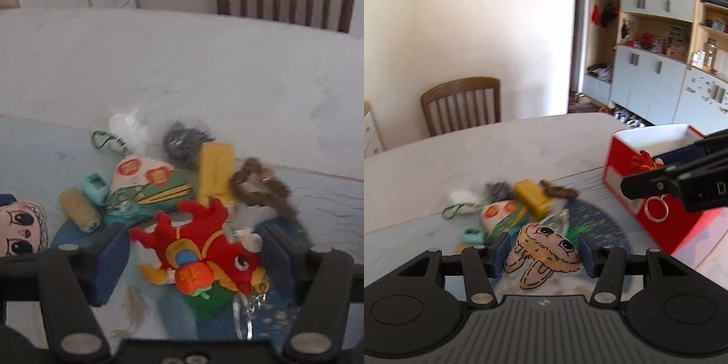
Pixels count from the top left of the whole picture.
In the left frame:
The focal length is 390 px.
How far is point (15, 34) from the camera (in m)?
0.656
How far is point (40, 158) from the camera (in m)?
0.420
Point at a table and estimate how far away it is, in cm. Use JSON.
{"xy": [206, 57], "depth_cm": 53.9}
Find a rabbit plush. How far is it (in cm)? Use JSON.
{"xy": [5, 229], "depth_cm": 17.6}
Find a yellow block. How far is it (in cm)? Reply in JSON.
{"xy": [216, 173], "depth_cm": 34.7}
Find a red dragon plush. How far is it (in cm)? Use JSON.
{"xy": [206, 249], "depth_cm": 13.0}
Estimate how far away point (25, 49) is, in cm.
60.9
